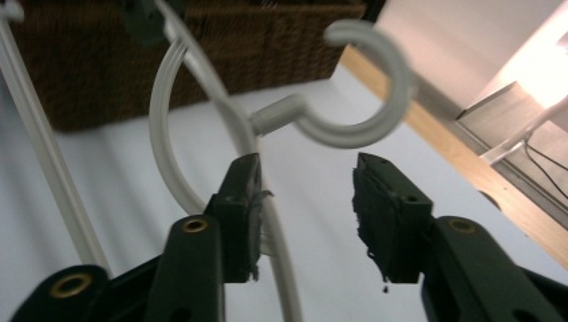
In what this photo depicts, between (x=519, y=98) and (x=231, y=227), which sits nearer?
(x=231, y=227)

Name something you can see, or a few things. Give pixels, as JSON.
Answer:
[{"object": "hook", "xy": [398, 82]}]

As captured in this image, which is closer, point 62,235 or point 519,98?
point 62,235

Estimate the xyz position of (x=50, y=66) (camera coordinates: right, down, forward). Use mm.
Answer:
(-189, -78, 235)

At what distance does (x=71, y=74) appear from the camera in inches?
9.74

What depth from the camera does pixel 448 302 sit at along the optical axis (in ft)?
0.207

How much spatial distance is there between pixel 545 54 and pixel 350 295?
2.363 meters

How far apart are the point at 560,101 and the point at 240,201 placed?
1.711 metres

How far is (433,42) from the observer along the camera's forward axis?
154.9 cm

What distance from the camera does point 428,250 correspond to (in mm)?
74

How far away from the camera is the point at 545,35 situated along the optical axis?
1.408m

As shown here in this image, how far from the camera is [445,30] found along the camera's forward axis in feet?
4.882

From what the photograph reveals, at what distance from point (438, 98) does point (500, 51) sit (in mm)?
337

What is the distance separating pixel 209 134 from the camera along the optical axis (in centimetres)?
33.8

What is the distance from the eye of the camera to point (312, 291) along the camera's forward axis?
0.256 metres

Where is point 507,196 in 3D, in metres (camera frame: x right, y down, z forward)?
(0.328, 0.051, 0.421)

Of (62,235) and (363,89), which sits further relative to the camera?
(363,89)

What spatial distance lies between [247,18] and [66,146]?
22.3 centimetres
